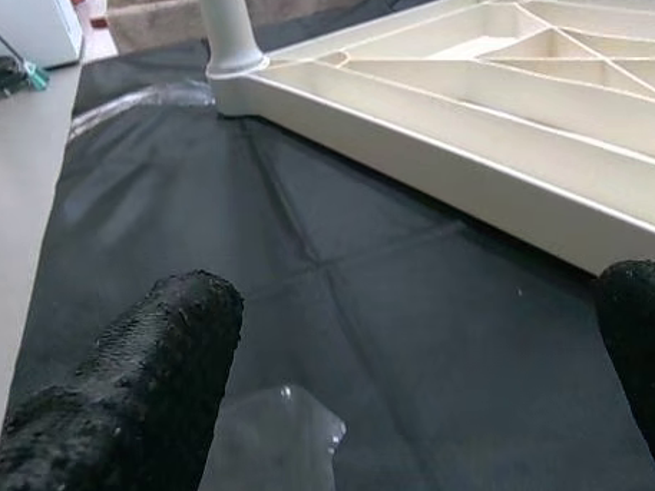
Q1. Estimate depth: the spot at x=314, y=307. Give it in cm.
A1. Around 25.1 cm.

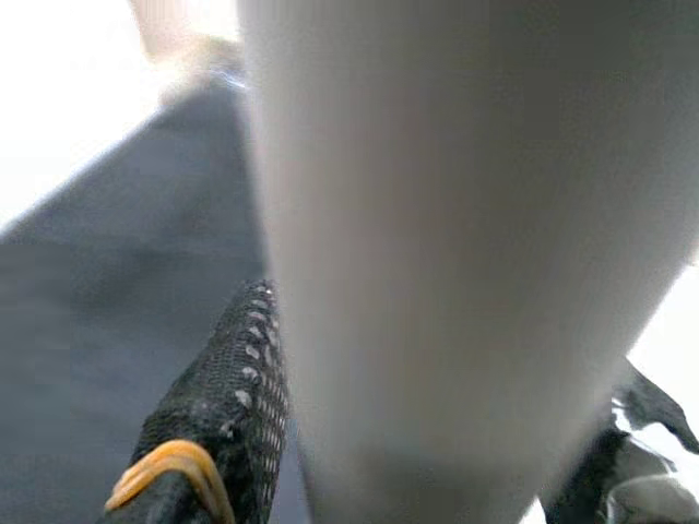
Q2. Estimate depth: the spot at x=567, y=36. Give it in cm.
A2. Around 4.1 cm.

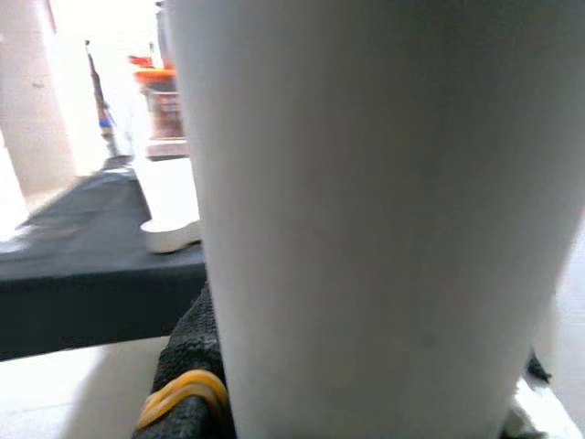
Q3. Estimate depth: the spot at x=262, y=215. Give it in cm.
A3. Around 5.2 cm.

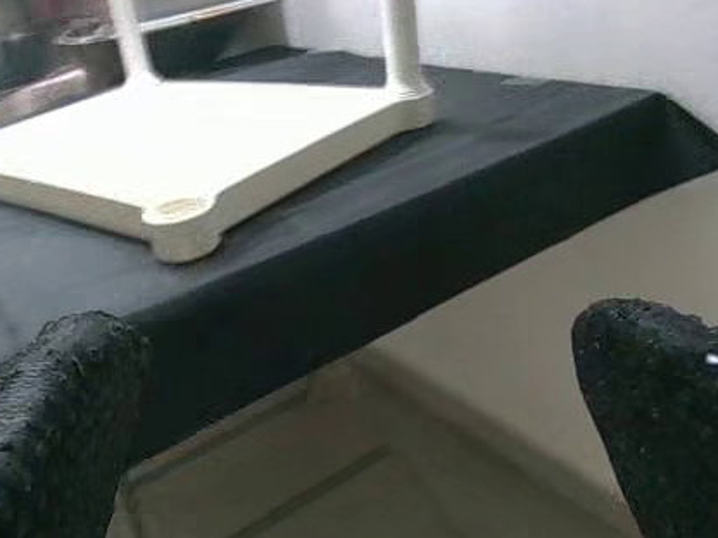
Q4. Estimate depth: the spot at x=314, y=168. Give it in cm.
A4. Around 59.7 cm.

